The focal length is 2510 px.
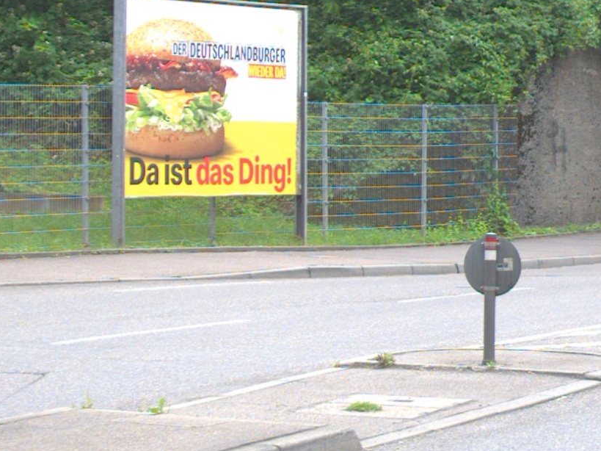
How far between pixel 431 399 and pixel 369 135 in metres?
23.6

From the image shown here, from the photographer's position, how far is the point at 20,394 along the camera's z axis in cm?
1602

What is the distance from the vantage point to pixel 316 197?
3526 cm

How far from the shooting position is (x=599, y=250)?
3669 centimetres

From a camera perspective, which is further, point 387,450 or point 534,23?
point 534,23

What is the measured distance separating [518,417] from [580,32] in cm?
2613

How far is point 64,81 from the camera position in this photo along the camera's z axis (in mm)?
39898

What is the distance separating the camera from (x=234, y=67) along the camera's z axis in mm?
33501

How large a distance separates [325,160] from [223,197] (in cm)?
354

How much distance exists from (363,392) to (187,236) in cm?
1859

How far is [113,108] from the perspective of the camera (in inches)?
1564

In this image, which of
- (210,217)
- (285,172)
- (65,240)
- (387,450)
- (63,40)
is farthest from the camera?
(63,40)

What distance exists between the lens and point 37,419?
14.7 m

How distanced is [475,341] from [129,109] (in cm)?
1976

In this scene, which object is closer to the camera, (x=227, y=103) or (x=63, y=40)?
(x=227, y=103)

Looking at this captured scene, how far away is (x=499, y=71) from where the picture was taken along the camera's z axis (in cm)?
3959

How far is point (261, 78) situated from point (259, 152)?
0.98 m

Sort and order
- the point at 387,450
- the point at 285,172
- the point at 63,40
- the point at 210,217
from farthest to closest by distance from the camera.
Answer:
the point at 63,40 → the point at 210,217 → the point at 285,172 → the point at 387,450

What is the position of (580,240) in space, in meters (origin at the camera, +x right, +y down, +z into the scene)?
(4.33, 0.24, 38.75)

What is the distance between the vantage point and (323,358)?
61.3 feet

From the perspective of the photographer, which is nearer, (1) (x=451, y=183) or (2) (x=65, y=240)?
(2) (x=65, y=240)

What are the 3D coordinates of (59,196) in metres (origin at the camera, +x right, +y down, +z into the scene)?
(-3.55, -0.43, 37.17)

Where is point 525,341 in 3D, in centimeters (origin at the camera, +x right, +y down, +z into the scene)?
(182, 94, 2042)
